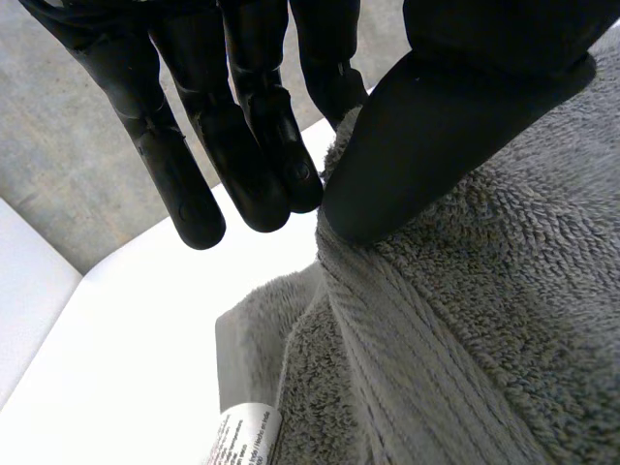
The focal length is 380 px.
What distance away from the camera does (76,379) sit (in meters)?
0.335

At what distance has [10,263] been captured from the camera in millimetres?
487

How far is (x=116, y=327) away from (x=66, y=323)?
139 millimetres

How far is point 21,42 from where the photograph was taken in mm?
501

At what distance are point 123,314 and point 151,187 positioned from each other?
26.7 centimetres

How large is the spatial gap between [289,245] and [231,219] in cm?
15.5

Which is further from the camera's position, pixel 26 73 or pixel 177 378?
pixel 26 73

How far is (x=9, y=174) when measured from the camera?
552 millimetres

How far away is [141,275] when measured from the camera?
18.49 inches

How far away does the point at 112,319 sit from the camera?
40.4 cm

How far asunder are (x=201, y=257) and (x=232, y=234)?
43mm

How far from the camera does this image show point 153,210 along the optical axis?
2.038ft

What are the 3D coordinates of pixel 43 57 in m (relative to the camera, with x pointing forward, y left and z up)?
(0.512, 0.364, 0.242)

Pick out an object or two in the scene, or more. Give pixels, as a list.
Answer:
- care label [237, 441]

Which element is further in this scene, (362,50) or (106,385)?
(362,50)

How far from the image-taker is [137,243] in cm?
59.1

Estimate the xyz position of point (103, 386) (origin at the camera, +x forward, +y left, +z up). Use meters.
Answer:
(0.303, 0.167, -0.121)

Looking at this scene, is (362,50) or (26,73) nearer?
(26,73)
